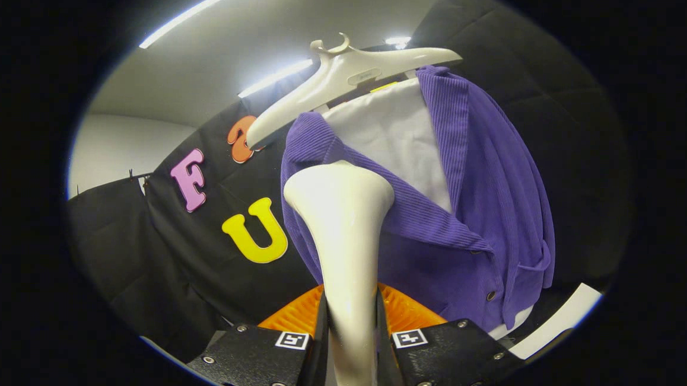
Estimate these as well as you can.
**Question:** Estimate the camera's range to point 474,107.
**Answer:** 19.1 centimetres

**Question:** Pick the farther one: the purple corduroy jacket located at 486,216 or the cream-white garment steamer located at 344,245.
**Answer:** the purple corduroy jacket

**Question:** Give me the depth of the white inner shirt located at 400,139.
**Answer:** 23.0 centimetres

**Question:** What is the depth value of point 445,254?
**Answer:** 21.5 centimetres

